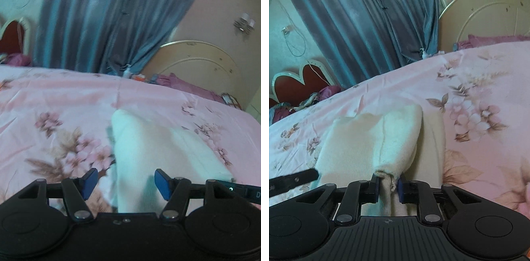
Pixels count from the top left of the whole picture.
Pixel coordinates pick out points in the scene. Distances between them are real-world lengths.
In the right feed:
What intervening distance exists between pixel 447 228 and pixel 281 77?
2.318m

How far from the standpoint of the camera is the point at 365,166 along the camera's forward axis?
0.164 m

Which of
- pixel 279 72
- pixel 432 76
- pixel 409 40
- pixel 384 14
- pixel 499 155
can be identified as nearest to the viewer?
pixel 499 155

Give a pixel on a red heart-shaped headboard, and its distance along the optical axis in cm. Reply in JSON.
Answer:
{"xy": [296, 86], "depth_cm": 161.7}

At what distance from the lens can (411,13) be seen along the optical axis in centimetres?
108.7

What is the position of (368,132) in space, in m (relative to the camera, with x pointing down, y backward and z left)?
(0.003, -0.205, 0.044)

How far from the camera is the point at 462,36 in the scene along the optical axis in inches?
46.88

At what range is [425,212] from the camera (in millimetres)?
61

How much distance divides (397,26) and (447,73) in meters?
1.195

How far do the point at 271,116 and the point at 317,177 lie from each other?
2.117 m

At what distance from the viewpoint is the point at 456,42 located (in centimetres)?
124.2

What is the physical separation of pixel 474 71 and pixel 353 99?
0.346 m

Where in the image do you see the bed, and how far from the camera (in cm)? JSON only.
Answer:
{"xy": [489, 90], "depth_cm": 25.7}

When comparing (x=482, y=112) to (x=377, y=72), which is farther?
(x=377, y=72)

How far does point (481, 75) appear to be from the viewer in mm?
297

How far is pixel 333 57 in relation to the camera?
4.526 feet

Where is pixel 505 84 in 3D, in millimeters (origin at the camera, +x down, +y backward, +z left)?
(-100, -250, -226)

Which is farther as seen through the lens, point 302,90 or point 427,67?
point 302,90

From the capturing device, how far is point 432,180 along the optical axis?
14.5 centimetres
